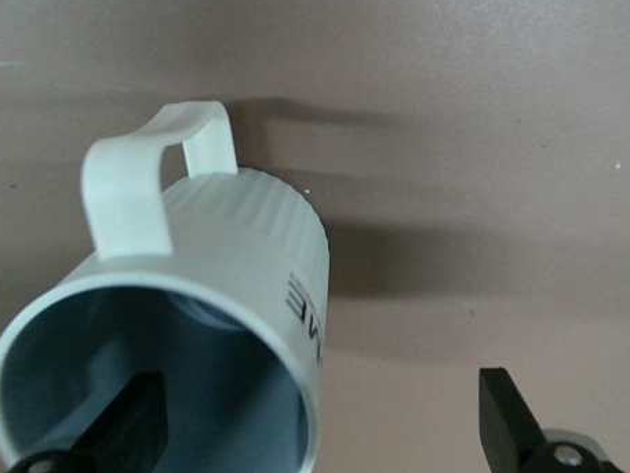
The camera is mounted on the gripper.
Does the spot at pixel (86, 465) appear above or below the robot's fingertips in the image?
below

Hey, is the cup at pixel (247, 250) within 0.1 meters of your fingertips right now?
yes

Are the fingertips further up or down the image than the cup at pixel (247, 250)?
down

